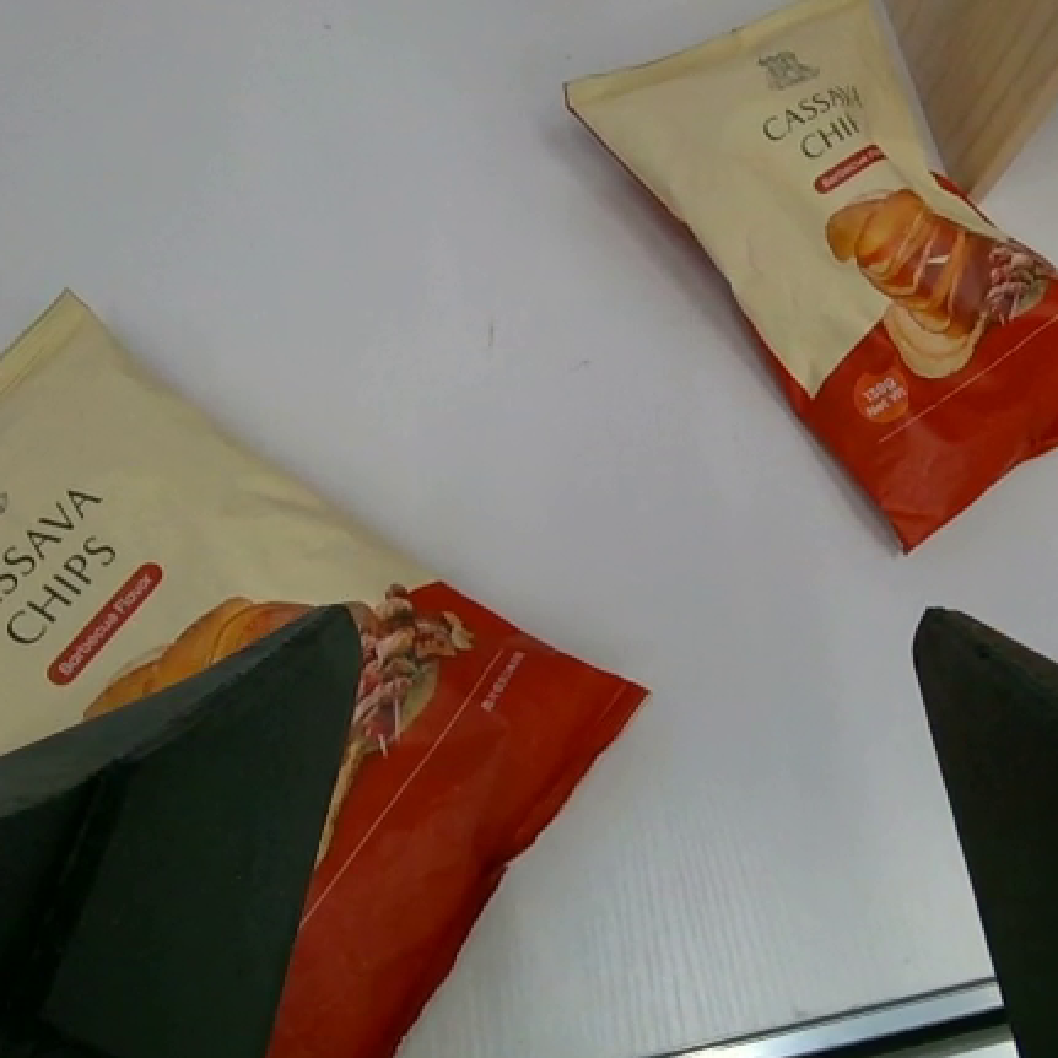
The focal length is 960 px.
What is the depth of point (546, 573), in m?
0.417
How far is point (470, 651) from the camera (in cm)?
36.3
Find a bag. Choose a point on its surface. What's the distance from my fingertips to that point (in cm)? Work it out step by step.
Where the fingertips would meet: at (644, 639), depth ≈ 14.9 cm
Bag: at (938, 357), depth ≈ 45.2 cm
Forward = object depth - fingertip depth = 45.2 - 14.9 = 30.3 cm
Right of the fingertips ≈ 13.5 cm
Down from the fingertips ≈ -9.4 cm
Distance = √(forward² + right² + down²) = √(30.3² + 13.5² + (-9.4)²) = 34.5 cm
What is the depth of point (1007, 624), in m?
0.448
